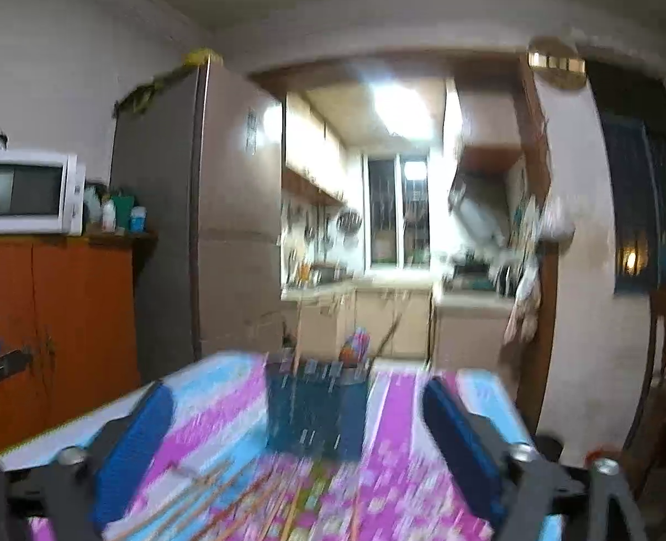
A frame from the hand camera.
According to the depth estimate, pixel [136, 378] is one hundred four centimetres from the camera.
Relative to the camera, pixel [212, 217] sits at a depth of one hundred twelve centimetres.
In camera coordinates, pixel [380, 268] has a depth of three hundred eighty-six centimetres.
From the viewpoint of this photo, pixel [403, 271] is three hundred seventy-eight centimetres away.
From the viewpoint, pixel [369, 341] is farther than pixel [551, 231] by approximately one hundred ninety-four centimetres.
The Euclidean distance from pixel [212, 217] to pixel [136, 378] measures sixty-five centimetres.
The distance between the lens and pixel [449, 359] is one hundred seventy-four centimetres.
